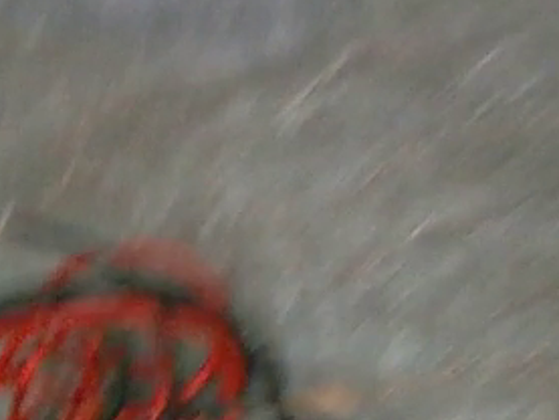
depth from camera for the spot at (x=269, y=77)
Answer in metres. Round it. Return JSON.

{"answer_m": 0.24}

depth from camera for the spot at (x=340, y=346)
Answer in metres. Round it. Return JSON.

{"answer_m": 0.20}

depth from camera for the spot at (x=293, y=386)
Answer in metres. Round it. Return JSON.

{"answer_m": 0.20}

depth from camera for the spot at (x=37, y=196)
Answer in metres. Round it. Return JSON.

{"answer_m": 0.29}

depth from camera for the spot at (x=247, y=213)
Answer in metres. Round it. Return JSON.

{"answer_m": 0.23}

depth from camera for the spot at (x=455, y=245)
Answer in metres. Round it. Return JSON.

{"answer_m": 0.19}

